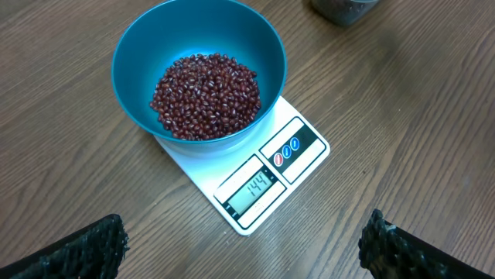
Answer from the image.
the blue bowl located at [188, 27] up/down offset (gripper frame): 62 millimetres up
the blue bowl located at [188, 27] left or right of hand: left
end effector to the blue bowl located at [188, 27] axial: 250 millimetres
